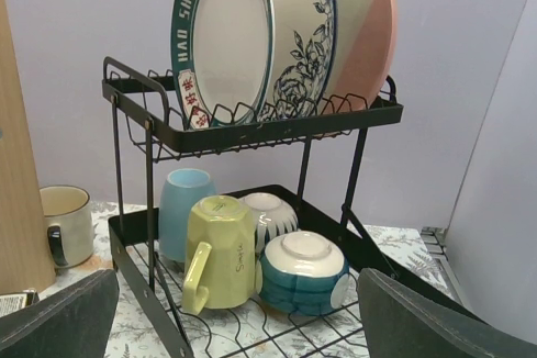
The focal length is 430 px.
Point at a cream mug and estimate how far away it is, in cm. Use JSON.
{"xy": [65, 203], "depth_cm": 58.5}
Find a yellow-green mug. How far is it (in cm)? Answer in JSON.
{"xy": [219, 282], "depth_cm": 46.9}
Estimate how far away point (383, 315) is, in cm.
12.3
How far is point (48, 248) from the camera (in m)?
0.526
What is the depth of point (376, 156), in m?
0.685
